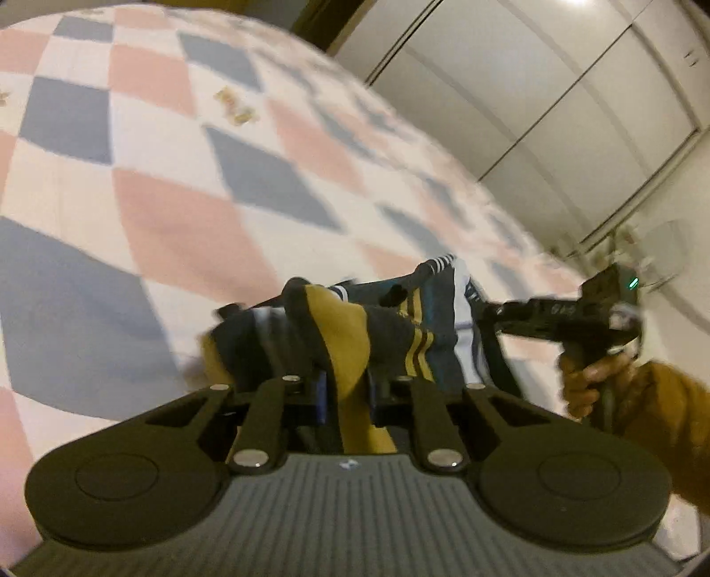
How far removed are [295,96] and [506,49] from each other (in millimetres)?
1627

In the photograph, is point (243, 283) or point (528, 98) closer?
point (243, 283)

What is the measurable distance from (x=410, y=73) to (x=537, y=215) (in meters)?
1.167

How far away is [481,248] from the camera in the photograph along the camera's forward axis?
66.9 cm

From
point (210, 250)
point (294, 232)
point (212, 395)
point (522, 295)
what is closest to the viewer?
point (212, 395)

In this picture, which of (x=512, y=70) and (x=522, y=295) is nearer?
(x=522, y=295)

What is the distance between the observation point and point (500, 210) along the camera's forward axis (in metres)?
0.984

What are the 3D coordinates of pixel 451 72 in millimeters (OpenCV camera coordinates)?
(564, -1234, 1519)

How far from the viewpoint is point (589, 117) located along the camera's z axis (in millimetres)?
1368

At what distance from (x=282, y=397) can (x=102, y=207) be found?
0.243 meters

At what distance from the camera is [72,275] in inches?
6.58

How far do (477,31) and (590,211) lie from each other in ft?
4.276

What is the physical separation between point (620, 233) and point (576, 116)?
30.40 inches

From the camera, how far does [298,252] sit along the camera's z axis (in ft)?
1.063

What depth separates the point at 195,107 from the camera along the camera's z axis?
13.34 inches

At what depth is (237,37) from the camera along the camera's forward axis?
60.4 centimetres

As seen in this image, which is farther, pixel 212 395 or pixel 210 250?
pixel 210 250

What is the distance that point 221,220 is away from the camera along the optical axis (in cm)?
28.4

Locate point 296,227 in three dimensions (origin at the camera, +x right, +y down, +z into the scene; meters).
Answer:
(-0.060, -0.064, 0.343)

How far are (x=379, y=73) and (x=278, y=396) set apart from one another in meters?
2.039

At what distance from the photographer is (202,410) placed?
2.98 inches

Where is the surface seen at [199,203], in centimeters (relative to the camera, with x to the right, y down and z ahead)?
(-14.4, -8.0, 27.8)

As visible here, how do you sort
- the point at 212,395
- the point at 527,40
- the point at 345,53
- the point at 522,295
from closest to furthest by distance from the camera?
the point at 212,395 < the point at 522,295 < the point at 527,40 < the point at 345,53
